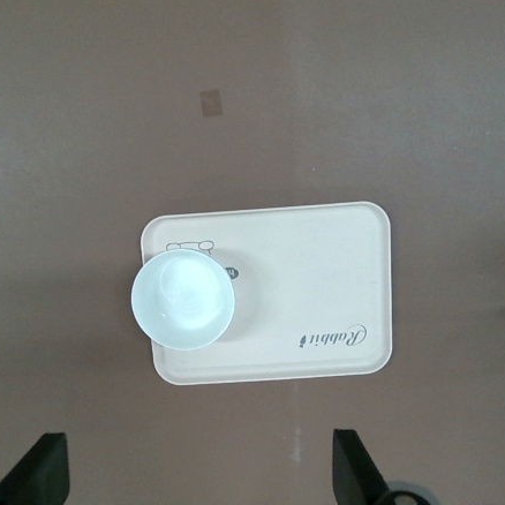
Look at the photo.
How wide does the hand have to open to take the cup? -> The cup is approximately 0.119 metres in width.
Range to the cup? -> The depth at the cup is 0.552 metres.
